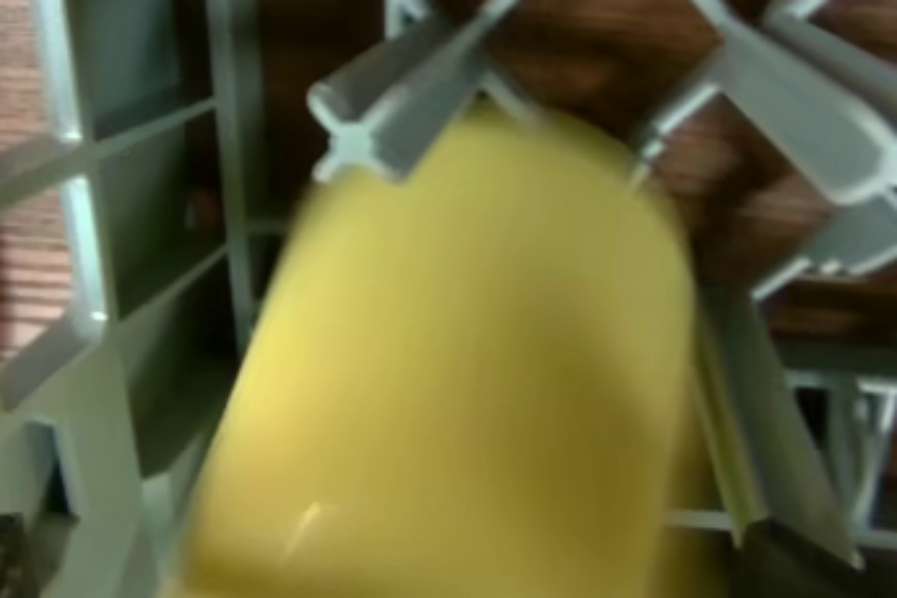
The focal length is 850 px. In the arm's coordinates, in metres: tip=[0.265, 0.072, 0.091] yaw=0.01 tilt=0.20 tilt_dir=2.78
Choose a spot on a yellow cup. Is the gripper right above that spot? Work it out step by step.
Yellow cup: at (432, 432)
Going straight down, the gripper lands at: (396, 512)
Offset right in the picture ~ 0.003 m
Offset up in the picture ~ 0.006 m
Picture right, in the arm's axes = (cos(yaw), sin(yaw)) = (cos(0.01), sin(0.01)) = (1.000, 0.010)
Picture up, in the arm's axes = (-sin(yaw), cos(yaw)) = (-0.010, 1.000)
Move = offset right * picture right + offset up * picture up = 0.003 * (1.000, 0.010) + 0.006 * (-0.010, 1.000) = (0.003, 0.006) m
New position = tip + move = (0.265, 0.072) + (0.003, 0.006) = (0.268, 0.078) m
Length of the move = sqrt(0.003**2 + 0.006**2) = 0.007 m
Lined up (within 0.02 m)? 0.007 < 0.02, so yes
